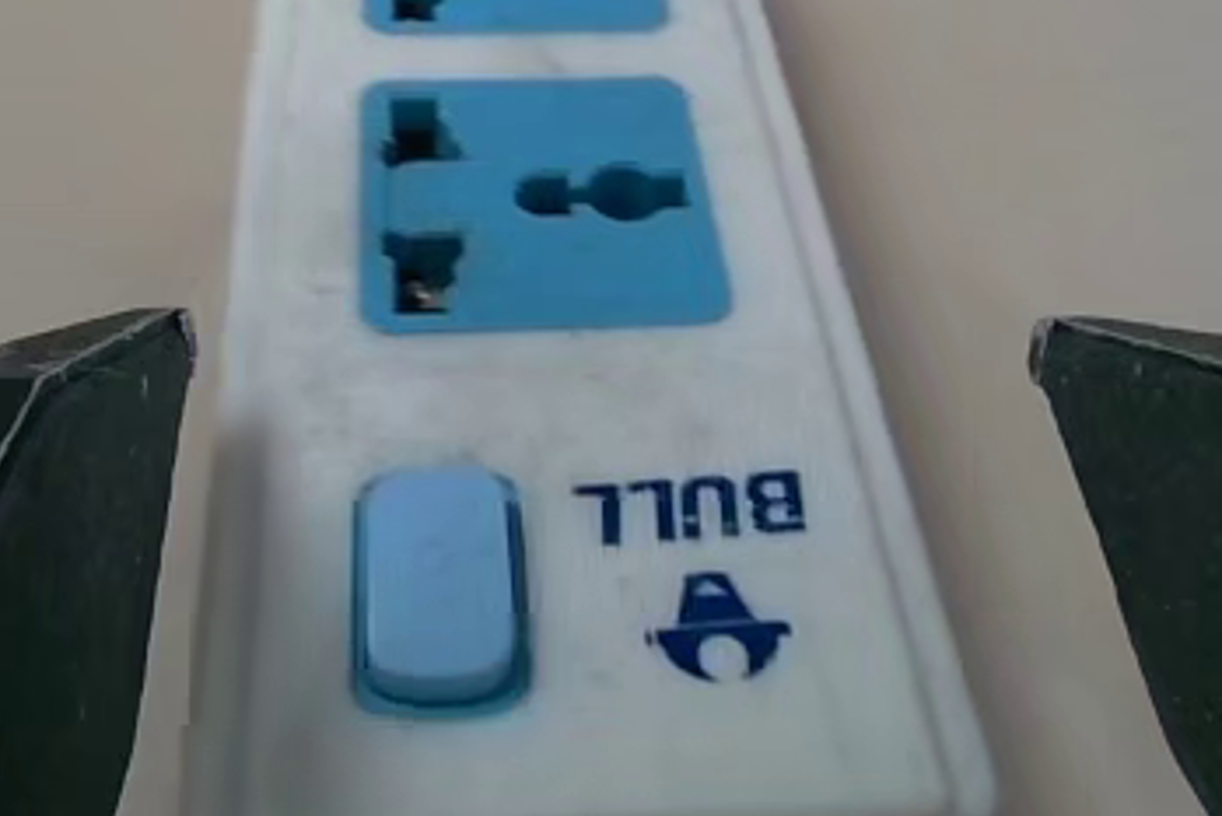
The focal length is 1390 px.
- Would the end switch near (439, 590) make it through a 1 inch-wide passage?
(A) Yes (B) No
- (A)
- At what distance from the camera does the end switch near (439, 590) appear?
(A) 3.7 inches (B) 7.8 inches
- (A)
